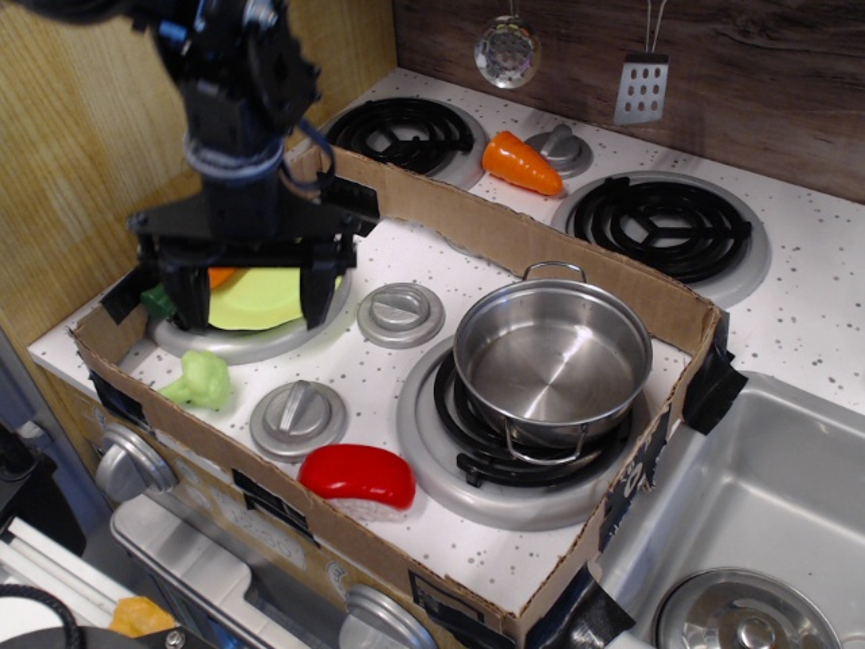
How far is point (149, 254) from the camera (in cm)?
37.9
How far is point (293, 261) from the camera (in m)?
0.39
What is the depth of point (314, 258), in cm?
38.0
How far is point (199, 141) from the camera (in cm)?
32.6
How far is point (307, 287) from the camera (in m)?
0.39
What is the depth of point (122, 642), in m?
0.27
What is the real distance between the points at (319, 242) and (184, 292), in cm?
6.9
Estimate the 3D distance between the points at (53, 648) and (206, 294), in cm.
19.3
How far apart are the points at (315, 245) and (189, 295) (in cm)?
6.5
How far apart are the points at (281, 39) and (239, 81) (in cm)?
2.5
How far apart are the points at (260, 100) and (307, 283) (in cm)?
10.6
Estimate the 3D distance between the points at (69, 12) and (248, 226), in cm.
15.0
